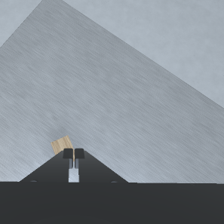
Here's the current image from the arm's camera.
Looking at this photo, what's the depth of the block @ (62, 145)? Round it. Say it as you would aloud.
forty-one centimetres
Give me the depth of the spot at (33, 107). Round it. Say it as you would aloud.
forty-six centimetres
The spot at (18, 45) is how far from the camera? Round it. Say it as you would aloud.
forty-seven centimetres
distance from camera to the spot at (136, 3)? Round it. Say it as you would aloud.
one hundred fifty-nine centimetres
